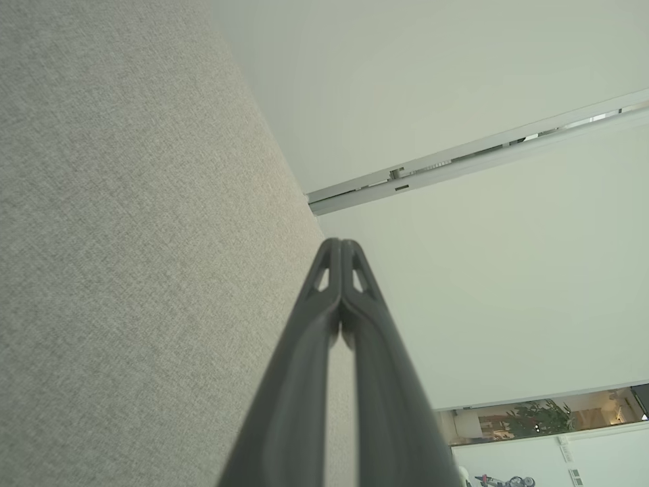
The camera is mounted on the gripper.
In camera coordinates, the point at (x=639, y=93) has a depth of 63 cm.
For the point at (x=289, y=216) versus the point at (x=642, y=159), closer to the camera is the point at (x=289, y=216).
The camera sees the point at (x=478, y=88) at a depth of 67 cm.
Seen from the camera, of the point at (x=286, y=65) and the point at (x=481, y=208) the further one is the point at (x=481, y=208).
